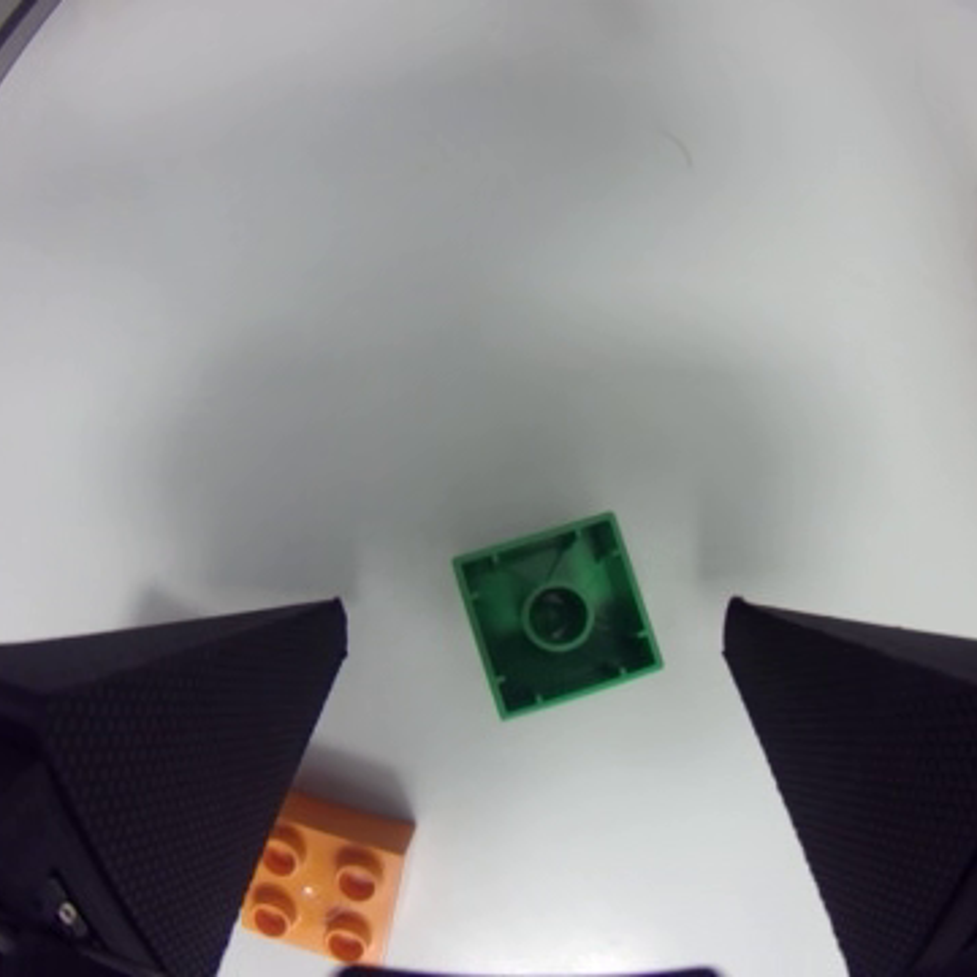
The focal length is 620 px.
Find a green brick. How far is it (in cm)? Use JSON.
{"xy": [546, 584], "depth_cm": 11.3}
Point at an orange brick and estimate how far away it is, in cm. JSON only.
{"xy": [324, 891], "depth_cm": 9.5}
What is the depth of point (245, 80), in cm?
16.9
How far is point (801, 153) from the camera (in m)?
0.17
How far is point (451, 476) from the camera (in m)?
0.14
